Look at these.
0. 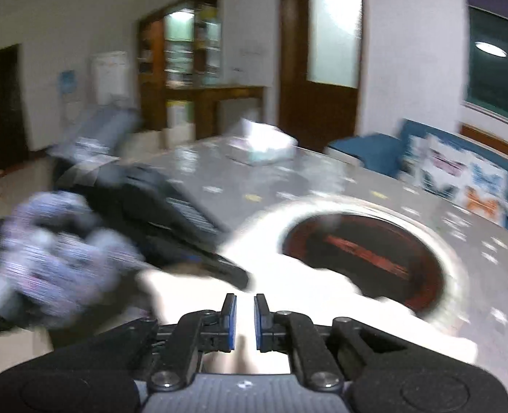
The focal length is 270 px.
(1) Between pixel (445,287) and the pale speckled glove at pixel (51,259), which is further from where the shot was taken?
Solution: Pixel (445,287)
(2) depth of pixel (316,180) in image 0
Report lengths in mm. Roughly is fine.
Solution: Around 545 mm
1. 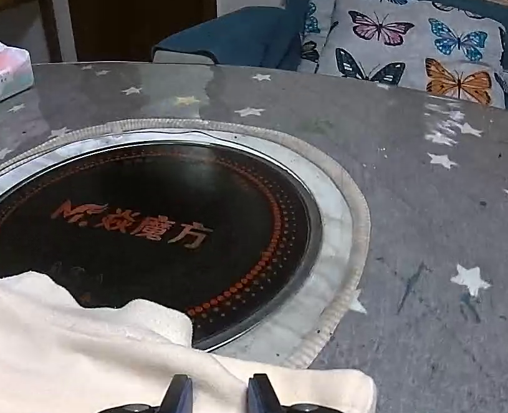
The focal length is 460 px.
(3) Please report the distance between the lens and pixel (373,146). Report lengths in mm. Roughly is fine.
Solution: Around 367 mm
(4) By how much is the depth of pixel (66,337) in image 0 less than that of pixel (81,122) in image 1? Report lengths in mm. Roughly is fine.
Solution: 241 mm
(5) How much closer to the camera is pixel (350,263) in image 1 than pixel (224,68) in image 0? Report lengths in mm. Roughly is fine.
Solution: 2456 mm
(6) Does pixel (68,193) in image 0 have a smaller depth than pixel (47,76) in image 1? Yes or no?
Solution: Yes
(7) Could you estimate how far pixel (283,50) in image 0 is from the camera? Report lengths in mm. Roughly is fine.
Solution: Around 2192 mm
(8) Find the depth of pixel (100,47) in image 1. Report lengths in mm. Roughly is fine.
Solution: Around 2404 mm
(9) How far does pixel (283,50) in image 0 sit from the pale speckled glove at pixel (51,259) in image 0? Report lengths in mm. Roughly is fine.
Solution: Around 2566 mm
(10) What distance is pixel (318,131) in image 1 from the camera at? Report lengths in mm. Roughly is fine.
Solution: Around 390 mm
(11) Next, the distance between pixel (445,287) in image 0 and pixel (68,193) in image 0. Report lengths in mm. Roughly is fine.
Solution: Around 399 mm
